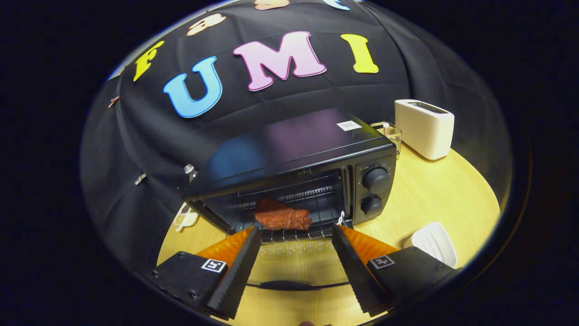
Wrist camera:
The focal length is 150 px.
Depth of the white sticker located at (348, 125) from the viewer? [centimeters] 21.5
Find the depth of pixel (414, 184). [centimeters] 27.5
Depth to the square black-and-white coded marker located at (213, 265), please. [centimeters] 6.1
What's the z-distance of the glossy black toaster oven located at (294, 144) from the camera? [centimeters] 20.9
Depth reading at pixel (372, 254)? [centimeters] 7.8
